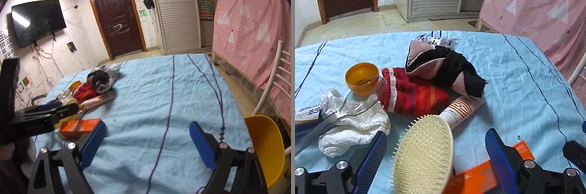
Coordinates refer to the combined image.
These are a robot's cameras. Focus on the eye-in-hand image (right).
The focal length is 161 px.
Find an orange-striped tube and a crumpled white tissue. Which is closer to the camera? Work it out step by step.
Orange-striped tube: pixel (460, 110), depth ≈ 16.4 cm
Crumpled white tissue: pixel (351, 125), depth ≈ 13.0 cm
Comparison: 13.0 < 16.4
Closer to the camera: crumpled white tissue
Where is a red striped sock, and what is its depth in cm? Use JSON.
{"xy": [410, 94], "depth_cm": 16.3}
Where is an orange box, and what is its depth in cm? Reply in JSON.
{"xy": [475, 180], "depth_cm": 10.5}
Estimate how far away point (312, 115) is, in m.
0.121
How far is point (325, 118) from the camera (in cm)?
12.5
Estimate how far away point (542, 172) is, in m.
0.061
